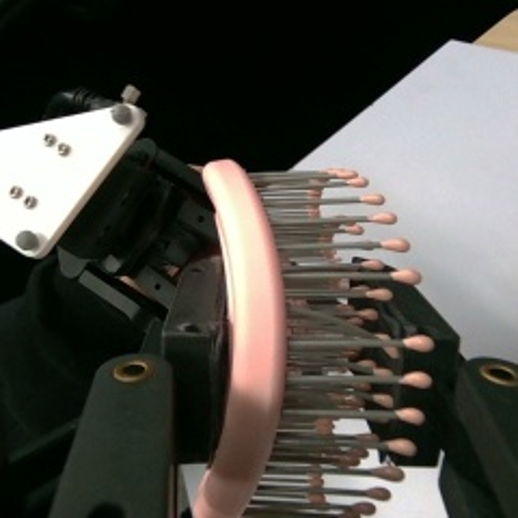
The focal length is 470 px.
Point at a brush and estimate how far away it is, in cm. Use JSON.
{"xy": [303, 383], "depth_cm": 8.6}
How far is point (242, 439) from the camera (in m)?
0.07
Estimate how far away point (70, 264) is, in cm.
21.1
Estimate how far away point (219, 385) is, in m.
0.08
